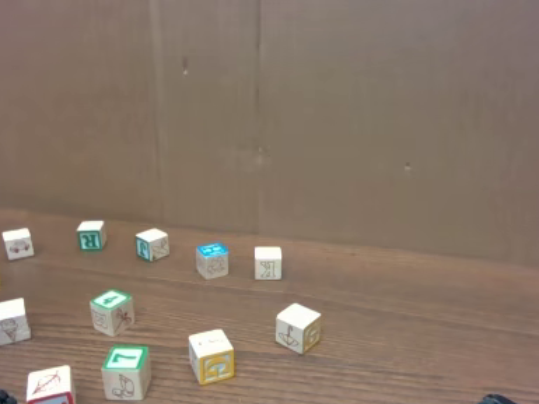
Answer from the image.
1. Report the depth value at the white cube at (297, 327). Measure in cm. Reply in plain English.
The camera is separated from the white cube at (297, 327) by 39.5 cm.
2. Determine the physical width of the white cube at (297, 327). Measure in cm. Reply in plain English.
Measured across, the white cube at (297, 327) comes to 4.2 cm.
